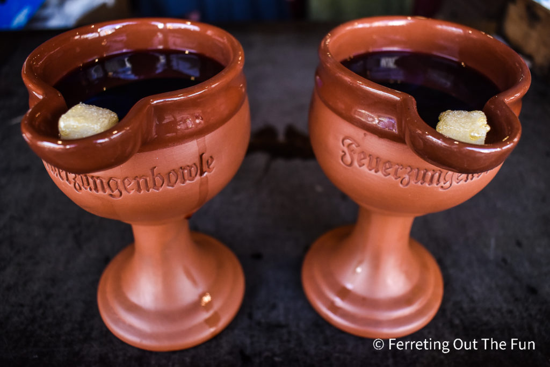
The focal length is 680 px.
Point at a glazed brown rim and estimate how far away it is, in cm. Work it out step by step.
Position in the image: (127, 129)
Endpoints: (22, 129), (244, 63)
Apparent size = √((244 − 22)² + (129 − 63)²) = 232 px
Actual size ≈ 9.2 cm
Distance from the camera = focal length × actual size ÷ apparent size = 680 × 9.2 ÷ 232 = 27.0 cm
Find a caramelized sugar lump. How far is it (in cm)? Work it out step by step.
Position in the image: (86, 121)
Endpoints: (58, 127), (116, 115)
Apparent size = √((116 − 58)² + (127 − 115)²) = 59 px
Actual size ≈ 2.3 cm
Distance from the camera = focal length × actual size ÷ apparent size = 680 × 2.3 ÷ 59 = 26.5 cm
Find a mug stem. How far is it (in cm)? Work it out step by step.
Position in the image: (170, 288)
Endpoints: (99, 307), (241, 270)
Apparent size = √((241 − 99)² + (307 − 270)²) = 147 px
Actual size ≈ 7.6 cm
Distance from the camera = focal length × actual size ÷ apparent size = 680 × 7.6 ÷ 147 = 35.2 cm
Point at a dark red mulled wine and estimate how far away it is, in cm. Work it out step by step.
Position in the image: (135, 78)
Endpoints: (58, 90), (219, 63)
Apparent size = √((219 − 58)² + (90 − 63)²) = 163 px
Actual size ≈ 7.7 cm
Distance from the camera = focal length × actual size ÷ apparent size = 680 × 7.7 ÷ 163 = 32.1 cm
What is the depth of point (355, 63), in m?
0.331
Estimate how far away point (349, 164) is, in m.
0.306
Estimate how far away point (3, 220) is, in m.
0.414
